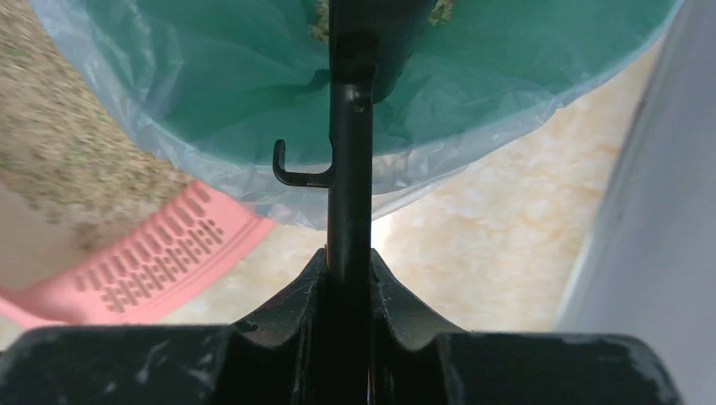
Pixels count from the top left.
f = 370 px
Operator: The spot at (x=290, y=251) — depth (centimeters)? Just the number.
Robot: 41
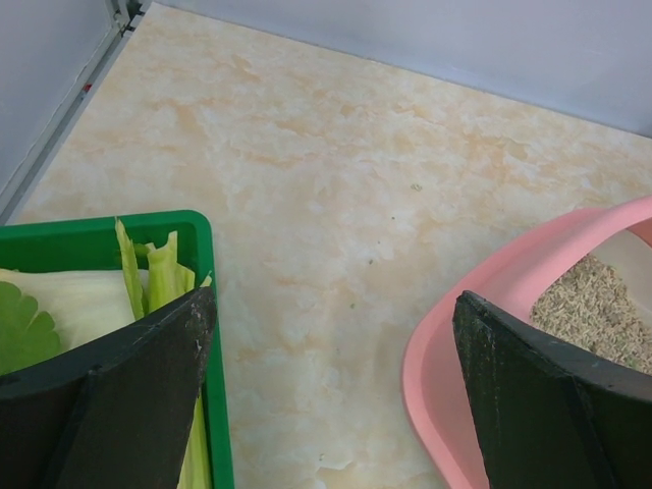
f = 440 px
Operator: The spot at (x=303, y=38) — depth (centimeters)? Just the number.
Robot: 54
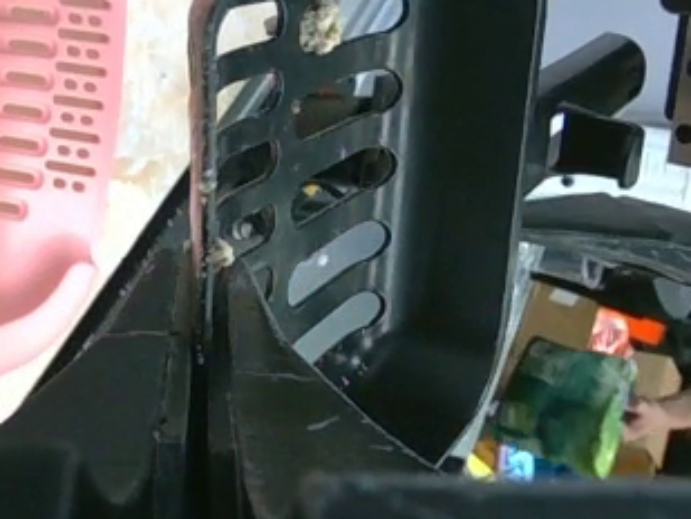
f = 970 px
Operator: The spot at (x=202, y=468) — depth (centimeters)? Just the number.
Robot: 9
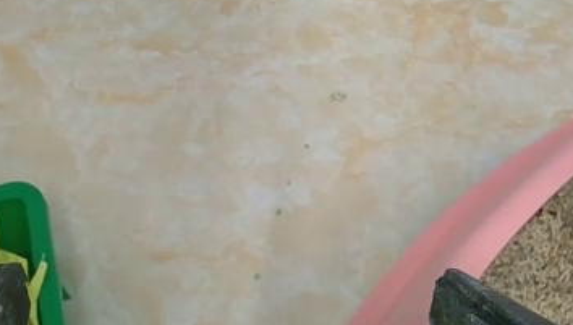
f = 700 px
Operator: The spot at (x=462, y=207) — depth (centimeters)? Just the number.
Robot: 36
